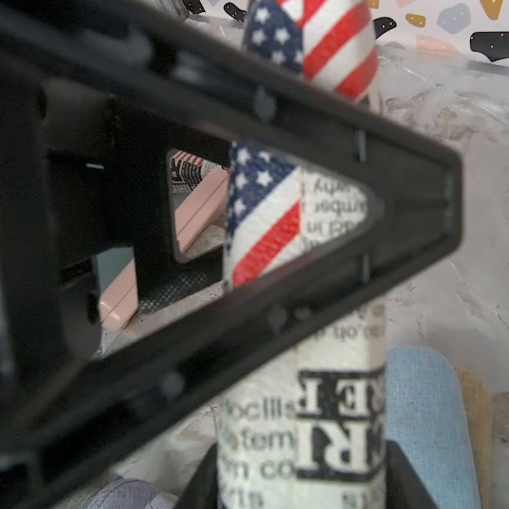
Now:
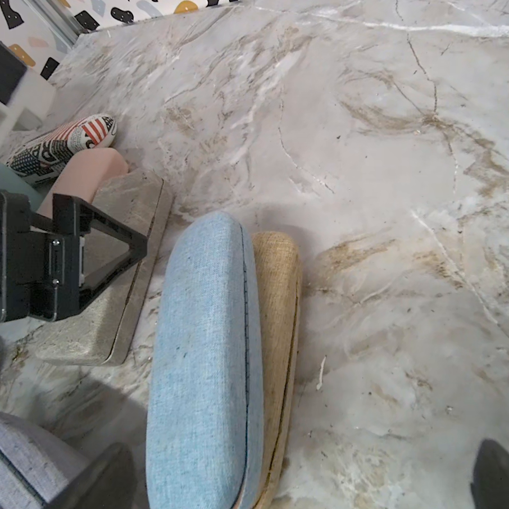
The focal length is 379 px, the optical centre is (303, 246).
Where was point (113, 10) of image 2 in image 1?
[228, 4]
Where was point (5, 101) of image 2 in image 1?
moved
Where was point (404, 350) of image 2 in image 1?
out of view
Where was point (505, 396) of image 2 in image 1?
out of view
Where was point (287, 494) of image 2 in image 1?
out of view
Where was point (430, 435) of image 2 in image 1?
out of view
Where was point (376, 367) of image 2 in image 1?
out of view
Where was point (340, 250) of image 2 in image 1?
out of view
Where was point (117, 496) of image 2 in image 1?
on the gripper
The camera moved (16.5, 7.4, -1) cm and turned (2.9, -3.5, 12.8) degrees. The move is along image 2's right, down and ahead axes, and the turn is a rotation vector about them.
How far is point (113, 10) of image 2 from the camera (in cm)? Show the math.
Same point in image 1: (228, 4)
Lens distortion: small, but non-square pixels can throw off triangulation
Depth: about 63.7 cm
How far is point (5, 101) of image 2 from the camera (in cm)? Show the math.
Same point in image 1: it moved, so can't triangulate
Depth: about 20.9 cm
